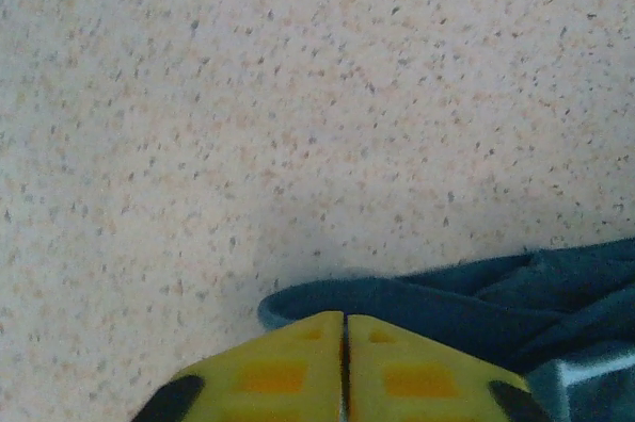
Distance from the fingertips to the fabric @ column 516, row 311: 10.7cm.
